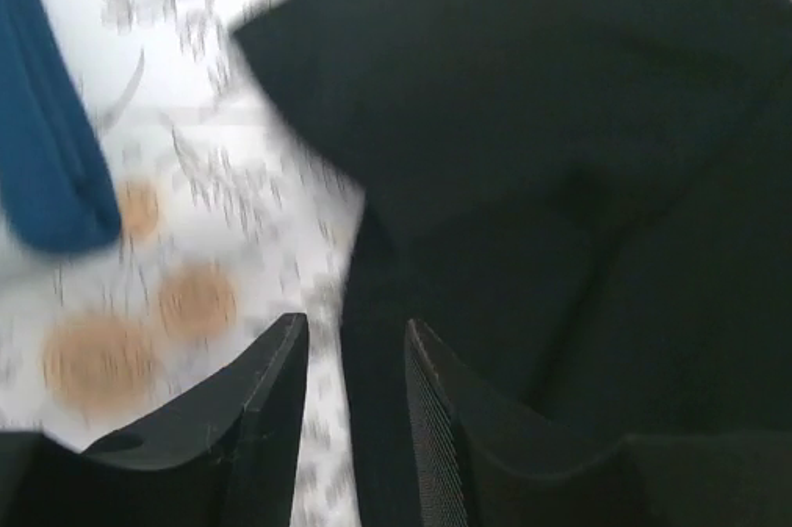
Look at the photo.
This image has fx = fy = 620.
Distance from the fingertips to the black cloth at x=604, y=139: 0.117m.
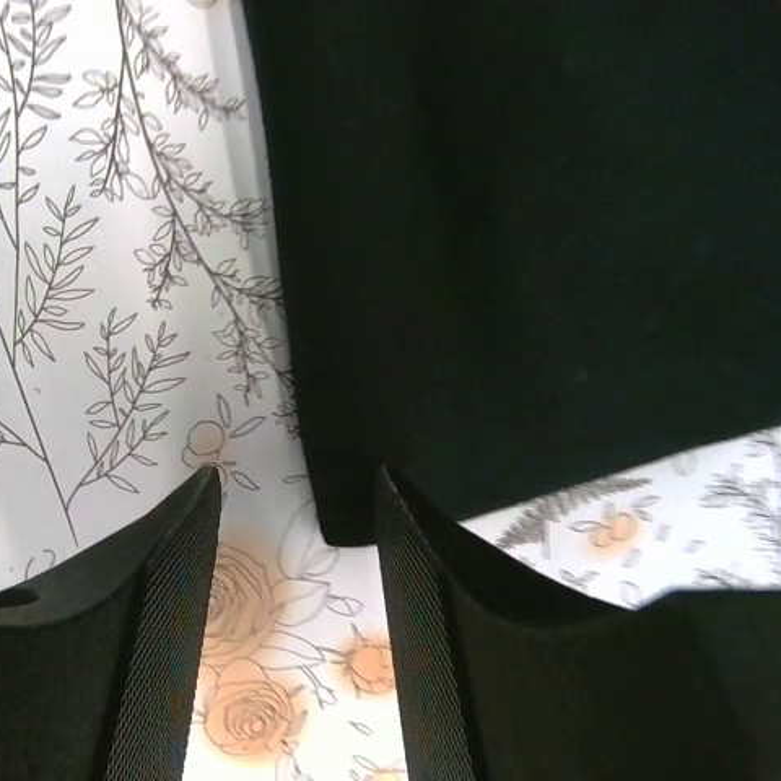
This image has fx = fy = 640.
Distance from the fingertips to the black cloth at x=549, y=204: 0.089m.
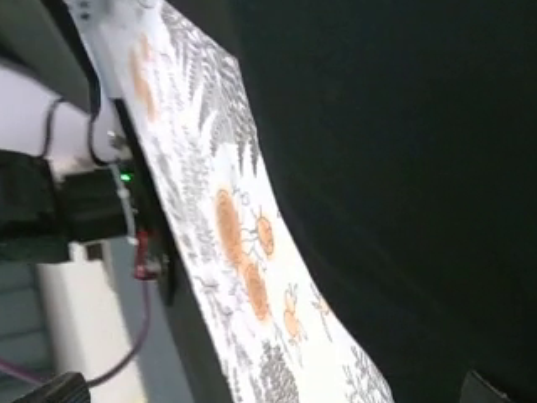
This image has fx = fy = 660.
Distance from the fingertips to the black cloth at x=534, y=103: 0.078m.
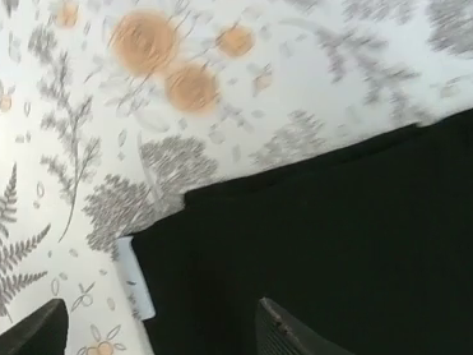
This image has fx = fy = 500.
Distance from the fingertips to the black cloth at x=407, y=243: 0.196m.
